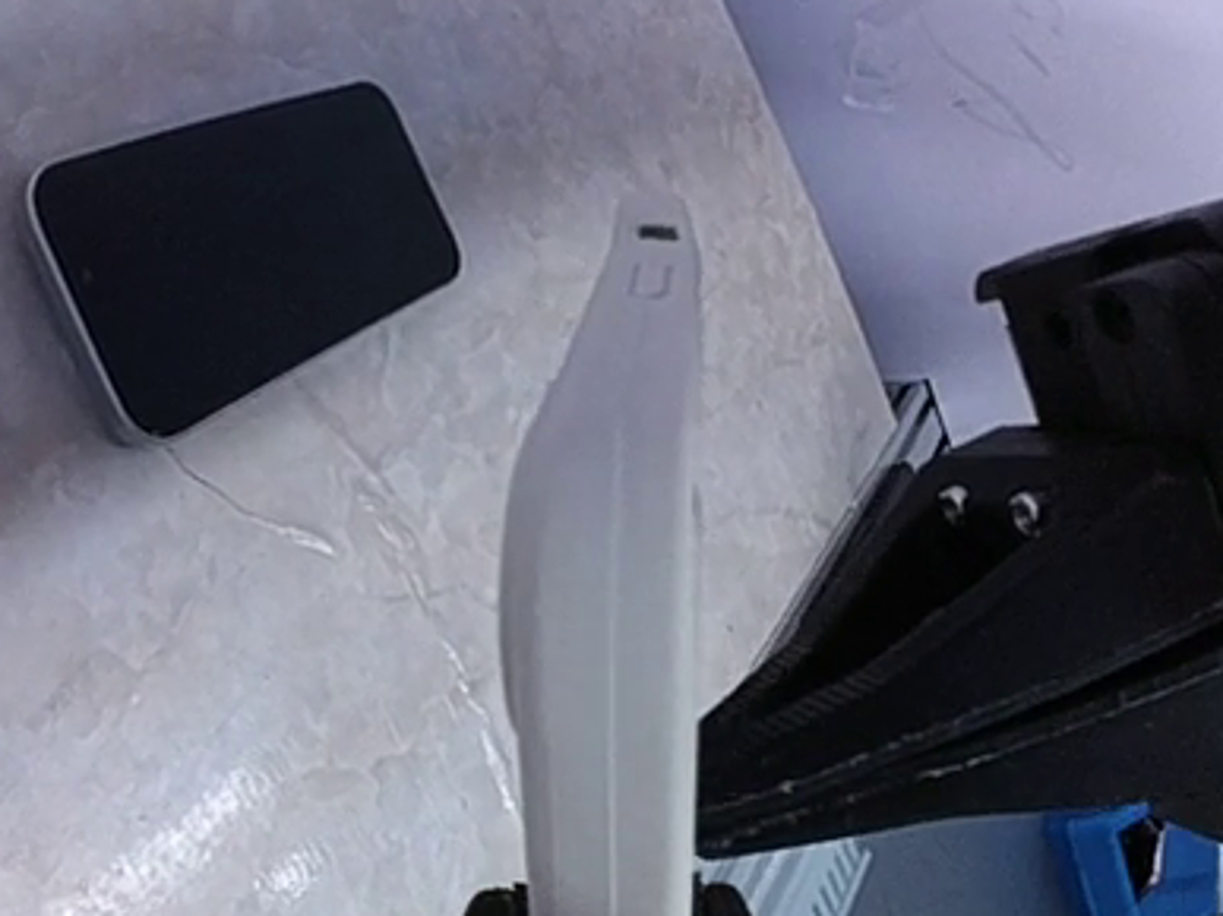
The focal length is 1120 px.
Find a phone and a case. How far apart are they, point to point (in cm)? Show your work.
Phone: pixel (235, 251), depth ≈ 27.6 cm
Case: pixel (620, 566), depth ≈ 6.4 cm
Gap in the image plane ≈ 10.2 cm
Depth gap = 27.6 - 6.4 = 21.2 cm
Straight-line distance = √(gap in the image plane² + depth gap²) = √(10.2² + 21.2²) = 23.5 cm
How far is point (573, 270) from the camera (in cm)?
42.1
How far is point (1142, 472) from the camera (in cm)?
13.3
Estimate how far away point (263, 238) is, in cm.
28.5
